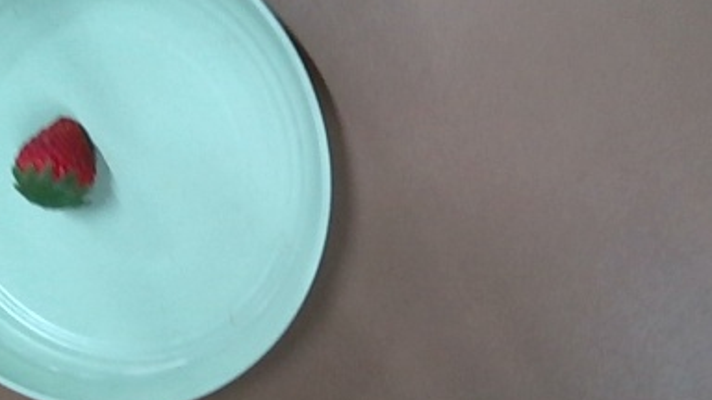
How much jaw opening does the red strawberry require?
~3.0 cm.

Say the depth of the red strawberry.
~27.9 cm.

